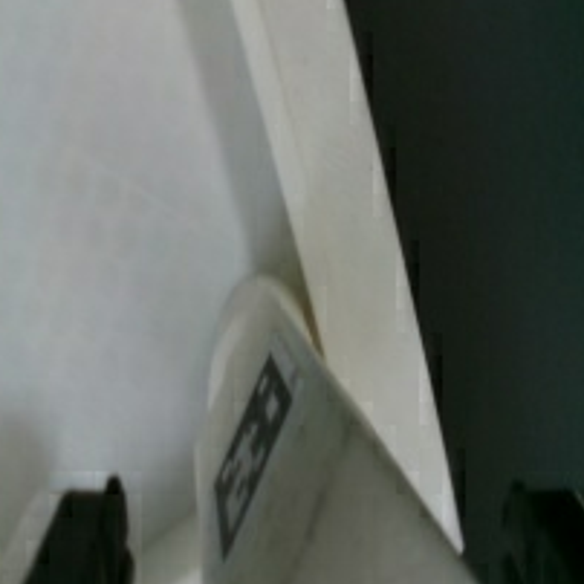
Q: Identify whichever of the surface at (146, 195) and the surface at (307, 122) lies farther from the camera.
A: The surface at (146, 195).
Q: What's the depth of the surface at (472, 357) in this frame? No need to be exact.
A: 167 millimetres.
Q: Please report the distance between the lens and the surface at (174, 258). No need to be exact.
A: 154 millimetres.
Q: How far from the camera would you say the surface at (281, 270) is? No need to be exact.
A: 158 millimetres.
